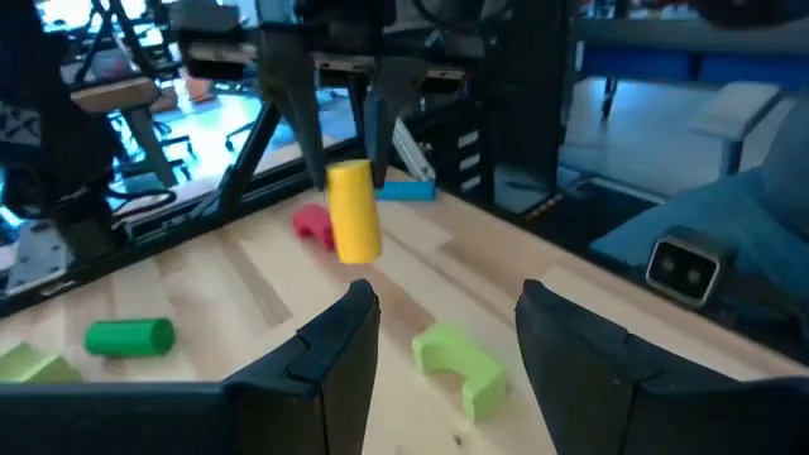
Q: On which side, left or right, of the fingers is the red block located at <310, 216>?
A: My answer: left.
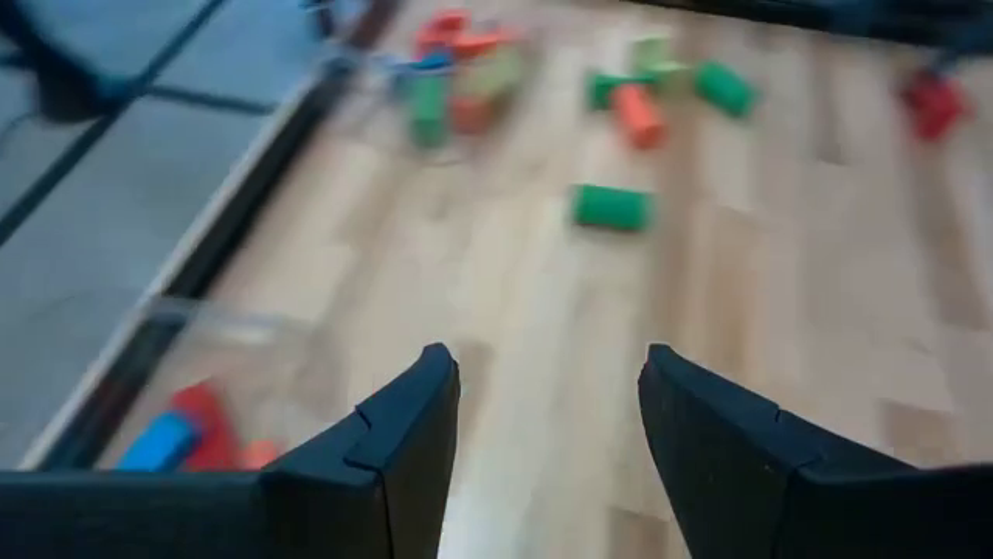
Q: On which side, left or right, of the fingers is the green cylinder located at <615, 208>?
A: My answer: right.
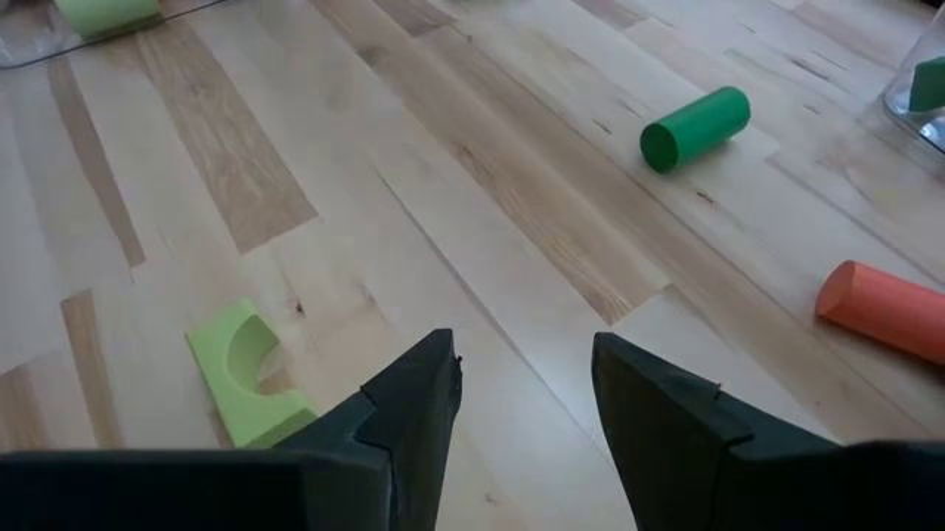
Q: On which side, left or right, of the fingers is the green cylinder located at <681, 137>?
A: My answer: right.
